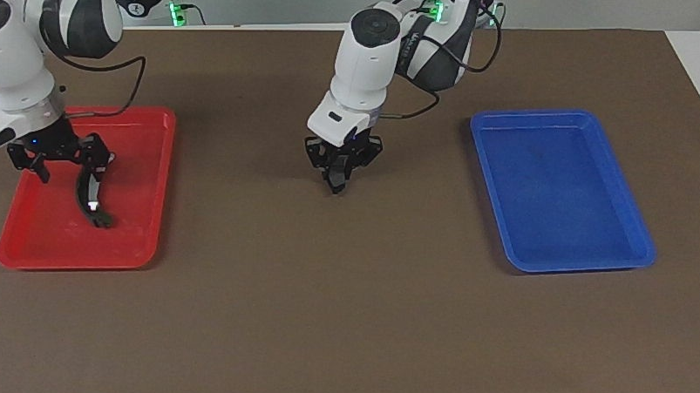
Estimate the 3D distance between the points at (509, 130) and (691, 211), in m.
0.35
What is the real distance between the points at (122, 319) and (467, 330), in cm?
55.4
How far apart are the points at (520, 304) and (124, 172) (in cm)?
74.0
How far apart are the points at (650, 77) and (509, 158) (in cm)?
42.6
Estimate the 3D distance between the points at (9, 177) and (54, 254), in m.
0.20
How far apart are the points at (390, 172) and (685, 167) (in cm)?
57.9
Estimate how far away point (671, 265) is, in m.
0.93
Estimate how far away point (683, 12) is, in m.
2.12
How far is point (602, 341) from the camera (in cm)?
84.9
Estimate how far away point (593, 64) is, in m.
1.20
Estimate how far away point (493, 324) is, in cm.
86.2
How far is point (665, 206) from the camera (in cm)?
99.5
